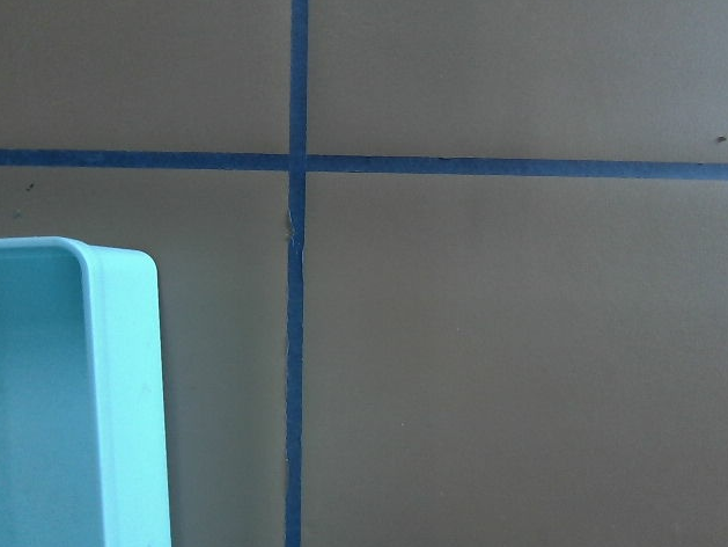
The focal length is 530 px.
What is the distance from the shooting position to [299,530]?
342 millimetres

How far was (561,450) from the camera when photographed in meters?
0.34

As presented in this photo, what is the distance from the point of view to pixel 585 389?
1.115ft

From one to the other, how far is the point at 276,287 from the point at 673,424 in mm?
268

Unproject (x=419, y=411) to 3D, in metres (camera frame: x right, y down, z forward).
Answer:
(0.035, 0.087, 0.339)

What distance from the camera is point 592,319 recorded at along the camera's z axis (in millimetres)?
337

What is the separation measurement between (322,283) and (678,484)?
264 mm

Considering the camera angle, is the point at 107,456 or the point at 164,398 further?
the point at 164,398

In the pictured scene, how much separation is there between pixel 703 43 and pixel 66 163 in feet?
1.30

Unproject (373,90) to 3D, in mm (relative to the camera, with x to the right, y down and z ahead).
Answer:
(6, -111, 326)

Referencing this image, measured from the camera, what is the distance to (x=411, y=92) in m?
0.33

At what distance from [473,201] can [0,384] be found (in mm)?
311

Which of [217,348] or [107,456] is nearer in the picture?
[107,456]

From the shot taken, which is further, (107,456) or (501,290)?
(501,290)

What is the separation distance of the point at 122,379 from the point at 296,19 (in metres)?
0.23

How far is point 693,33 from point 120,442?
1.313 feet

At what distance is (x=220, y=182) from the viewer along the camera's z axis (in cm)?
32.7

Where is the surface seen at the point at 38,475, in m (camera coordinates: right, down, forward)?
(-0.200, 0.124, 0.329)

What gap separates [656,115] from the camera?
0.33m

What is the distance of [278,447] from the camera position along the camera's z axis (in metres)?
0.34

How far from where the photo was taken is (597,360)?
0.34 meters
